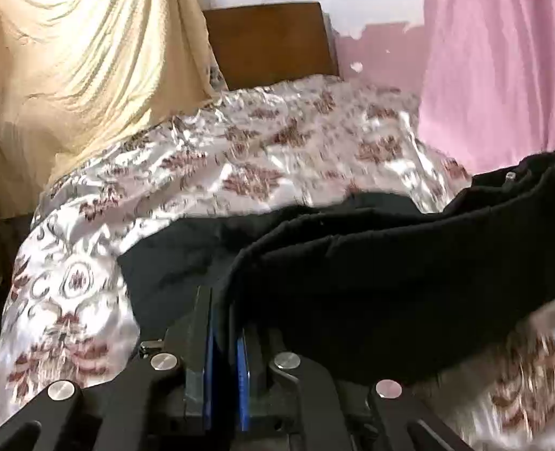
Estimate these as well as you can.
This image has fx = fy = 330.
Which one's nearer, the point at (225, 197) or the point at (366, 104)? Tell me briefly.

Should be the point at (225, 197).

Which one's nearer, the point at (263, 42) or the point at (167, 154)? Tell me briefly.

Should be the point at (167, 154).

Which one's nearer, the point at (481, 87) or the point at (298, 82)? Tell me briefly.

Should be the point at (481, 87).

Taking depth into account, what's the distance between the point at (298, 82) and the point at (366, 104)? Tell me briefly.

Estimated: 651 mm.

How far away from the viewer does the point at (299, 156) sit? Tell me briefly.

Maybe 896 mm.

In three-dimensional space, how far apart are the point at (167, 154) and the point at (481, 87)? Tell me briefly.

Estimated: 982 mm.

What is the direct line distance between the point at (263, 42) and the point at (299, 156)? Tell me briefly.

Around 1143 mm.

